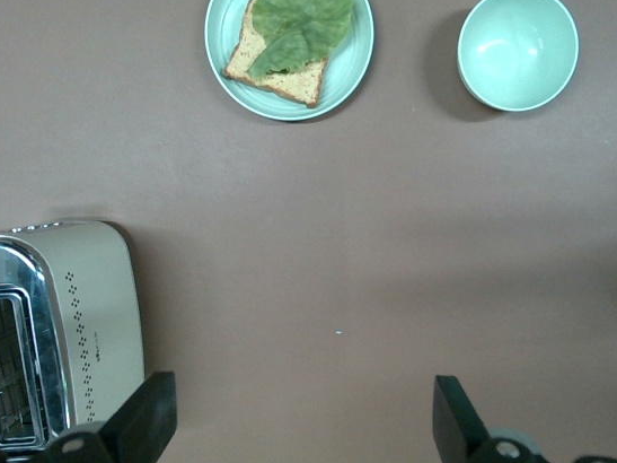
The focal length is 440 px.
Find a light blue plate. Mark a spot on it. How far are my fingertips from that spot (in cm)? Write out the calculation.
Where the fingertips would meet: at (305, 399), depth ≈ 16.4 cm
Light blue plate: at (347, 64), depth ≈ 53.0 cm
Forward = object depth − fingertip depth = 53.0 − 16.4 = 36.6 cm
Right of the fingertips ≈ 2.9 cm
Down from the fingertips ≈ -26.8 cm
Total distance = √(forward² + right² + down²) = √(36.6² + 2.9² + (-26.8)²) = 45.5 cm
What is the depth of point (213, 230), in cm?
56.1
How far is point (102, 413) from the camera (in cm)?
46.0
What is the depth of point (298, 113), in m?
0.533
